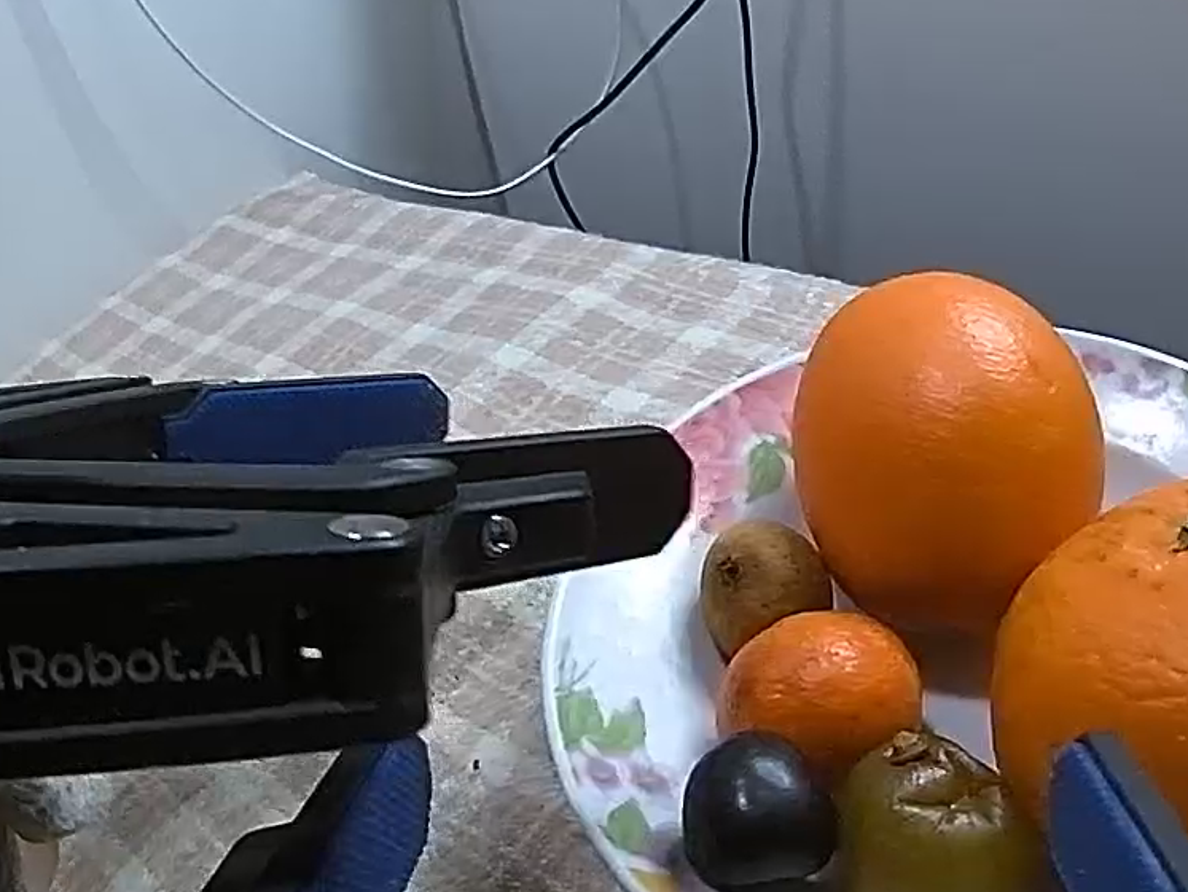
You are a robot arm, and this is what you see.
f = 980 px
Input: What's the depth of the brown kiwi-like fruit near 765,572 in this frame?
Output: In this image, the depth of the brown kiwi-like fruit near 765,572 is roughly 194 mm.
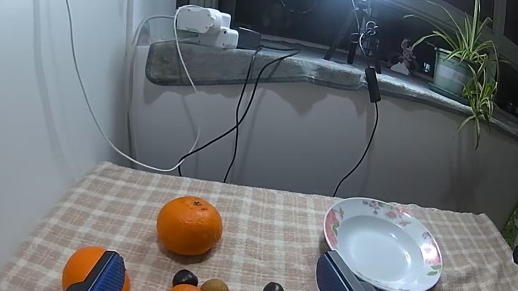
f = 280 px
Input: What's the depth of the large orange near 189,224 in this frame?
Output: In this image, the depth of the large orange near 189,224 is roughly 295 mm.
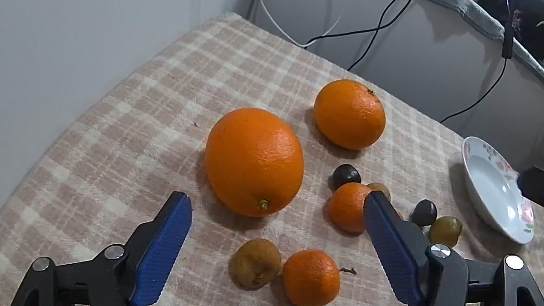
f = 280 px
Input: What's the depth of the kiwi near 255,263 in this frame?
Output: In this image, the depth of the kiwi near 255,263 is roughly 142 mm.
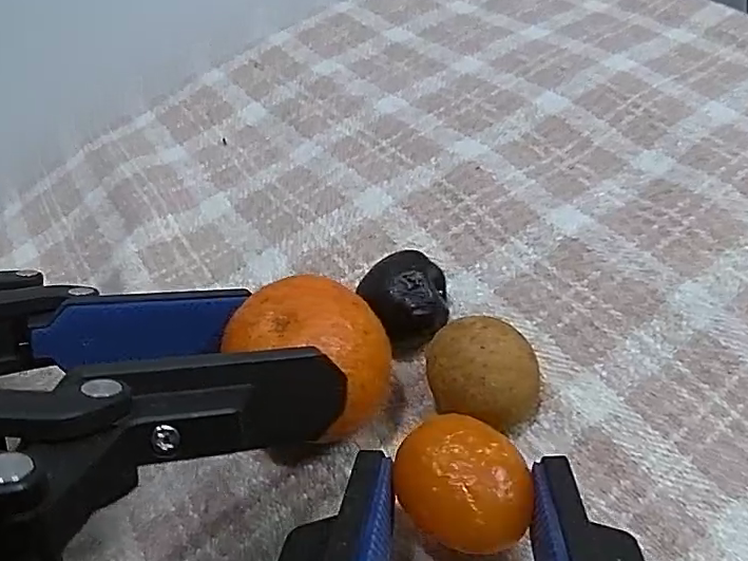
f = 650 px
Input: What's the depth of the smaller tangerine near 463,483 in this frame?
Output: In this image, the depth of the smaller tangerine near 463,483 is roughly 112 mm.
